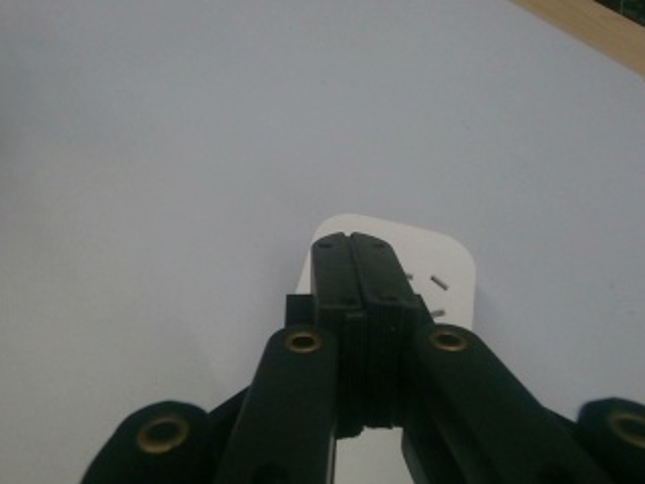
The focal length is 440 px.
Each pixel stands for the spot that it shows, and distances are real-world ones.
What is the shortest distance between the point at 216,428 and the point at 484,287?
177 mm

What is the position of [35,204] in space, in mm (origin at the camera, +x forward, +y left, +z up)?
(221, 151, 20)

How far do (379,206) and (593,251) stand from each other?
109 mm

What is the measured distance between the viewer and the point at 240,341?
189 mm

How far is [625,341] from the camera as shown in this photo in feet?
0.662

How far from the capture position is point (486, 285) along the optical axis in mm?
213

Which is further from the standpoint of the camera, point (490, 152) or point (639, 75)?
point (639, 75)

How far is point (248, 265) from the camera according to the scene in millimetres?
210

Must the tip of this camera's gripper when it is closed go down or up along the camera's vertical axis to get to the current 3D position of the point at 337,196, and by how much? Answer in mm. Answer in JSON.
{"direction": "up", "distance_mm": 31}

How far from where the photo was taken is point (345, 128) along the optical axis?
0.266m

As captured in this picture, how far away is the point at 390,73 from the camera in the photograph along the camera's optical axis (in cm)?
29.8

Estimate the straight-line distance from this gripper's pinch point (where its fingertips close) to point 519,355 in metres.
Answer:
0.124

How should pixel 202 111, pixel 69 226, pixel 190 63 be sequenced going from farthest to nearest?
pixel 190 63 > pixel 202 111 > pixel 69 226

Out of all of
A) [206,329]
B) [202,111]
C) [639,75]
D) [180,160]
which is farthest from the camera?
[639,75]

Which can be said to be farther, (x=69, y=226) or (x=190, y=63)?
(x=190, y=63)

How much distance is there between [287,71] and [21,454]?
25.3 cm

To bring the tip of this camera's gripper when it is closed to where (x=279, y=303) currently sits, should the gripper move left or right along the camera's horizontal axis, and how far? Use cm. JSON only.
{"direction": "left", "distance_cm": 2.3}

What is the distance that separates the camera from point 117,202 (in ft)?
0.739

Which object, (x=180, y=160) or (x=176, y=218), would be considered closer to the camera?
(x=176, y=218)

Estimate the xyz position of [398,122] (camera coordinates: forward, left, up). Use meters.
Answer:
(0.272, -0.046, 0.074)

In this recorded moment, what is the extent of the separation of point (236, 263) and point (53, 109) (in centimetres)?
16.2

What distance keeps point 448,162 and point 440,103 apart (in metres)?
0.052

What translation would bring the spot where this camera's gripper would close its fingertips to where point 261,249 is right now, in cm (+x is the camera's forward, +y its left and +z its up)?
(10.3, 3.3, 0.3)

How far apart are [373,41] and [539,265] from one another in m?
0.196

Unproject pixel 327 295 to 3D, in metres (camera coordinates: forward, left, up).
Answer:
(0.078, -0.001, -0.009)

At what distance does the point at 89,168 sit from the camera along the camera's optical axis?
0.236 m

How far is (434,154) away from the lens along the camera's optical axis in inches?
10.15
